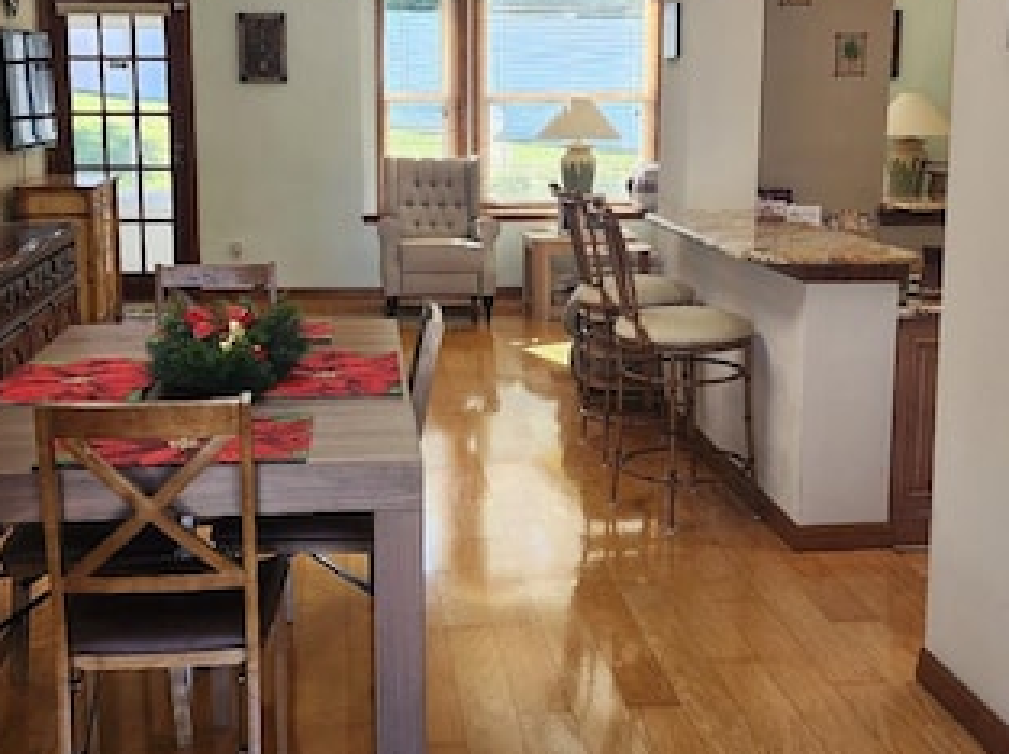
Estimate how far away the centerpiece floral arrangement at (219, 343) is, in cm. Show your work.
Edges: (146, 349), (310, 349)
Real size: about 33.1 cm
Apparent size = 310 - 146 = 164 px
Focal length: about 1350 px
Distance = focal length * real size / apparent size = 1350 * 33.1 / 164 = 272.5 cm
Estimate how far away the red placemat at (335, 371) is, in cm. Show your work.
Edges: (276, 384), (401, 383)
Real size: about 27.1 cm
Apparent size = sqrt((401 - 276)^2 + (384 - 383)^2) = 125 px
Distance = focal length * real size / apparent size = 1350 * 27.1 / 125 = 292.7 cm
